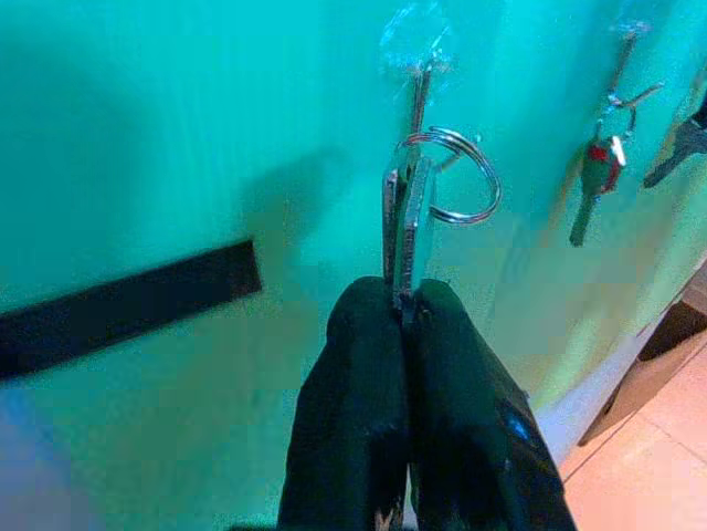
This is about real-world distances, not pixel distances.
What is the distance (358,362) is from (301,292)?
5.3 cm

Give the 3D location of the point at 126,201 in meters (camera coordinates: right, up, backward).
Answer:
(-0.043, 0.012, -0.083)

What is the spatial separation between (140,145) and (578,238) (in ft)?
0.573

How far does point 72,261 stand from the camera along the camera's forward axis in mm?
82

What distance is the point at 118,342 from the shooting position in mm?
96

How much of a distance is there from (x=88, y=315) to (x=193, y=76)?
51 mm

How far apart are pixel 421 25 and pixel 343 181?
1.55 inches

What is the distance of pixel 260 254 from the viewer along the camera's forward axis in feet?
0.350

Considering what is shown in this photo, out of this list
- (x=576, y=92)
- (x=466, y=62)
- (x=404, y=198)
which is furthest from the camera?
(x=576, y=92)

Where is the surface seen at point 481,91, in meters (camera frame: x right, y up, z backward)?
(0.034, 0.048, -0.124)

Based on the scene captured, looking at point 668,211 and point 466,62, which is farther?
point 668,211

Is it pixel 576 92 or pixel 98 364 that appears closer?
pixel 98 364

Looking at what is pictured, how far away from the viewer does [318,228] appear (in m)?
0.113

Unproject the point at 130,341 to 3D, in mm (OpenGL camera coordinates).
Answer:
(-50, -17, -98)

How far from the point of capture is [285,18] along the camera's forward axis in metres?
0.084

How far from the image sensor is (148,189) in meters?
0.084

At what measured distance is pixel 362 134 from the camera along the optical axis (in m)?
0.107

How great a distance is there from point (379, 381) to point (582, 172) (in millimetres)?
152

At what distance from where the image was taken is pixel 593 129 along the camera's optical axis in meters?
0.173

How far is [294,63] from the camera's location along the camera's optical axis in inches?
3.50

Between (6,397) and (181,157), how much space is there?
0.191 feet

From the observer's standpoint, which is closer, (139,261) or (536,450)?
(536,450)

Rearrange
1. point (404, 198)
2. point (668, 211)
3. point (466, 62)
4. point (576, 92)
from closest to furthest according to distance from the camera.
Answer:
point (404, 198)
point (466, 62)
point (576, 92)
point (668, 211)
